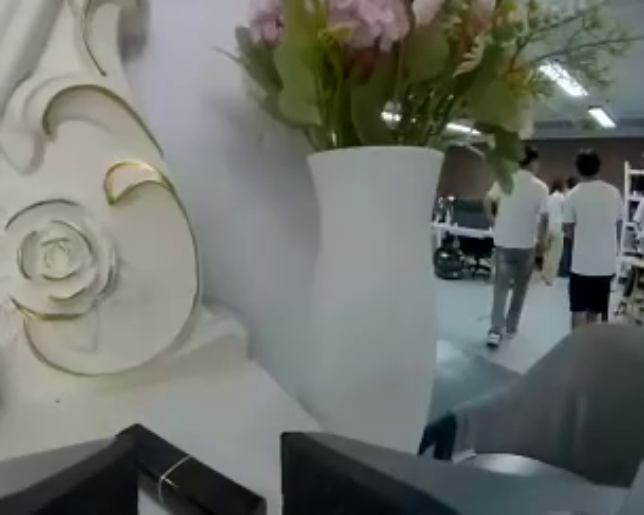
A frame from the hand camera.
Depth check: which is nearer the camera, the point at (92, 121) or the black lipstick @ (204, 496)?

The black lipstick @ (204, 496) is nearer the lens.

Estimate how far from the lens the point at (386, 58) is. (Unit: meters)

Looks like 0.160m.

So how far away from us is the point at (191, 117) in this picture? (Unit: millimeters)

215mm from the camera.

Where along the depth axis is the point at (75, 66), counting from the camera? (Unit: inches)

It's 5.1in away.

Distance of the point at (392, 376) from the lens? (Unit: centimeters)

The camera is 18.9cm from the point at (392, 376).

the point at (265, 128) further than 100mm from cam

Yes.

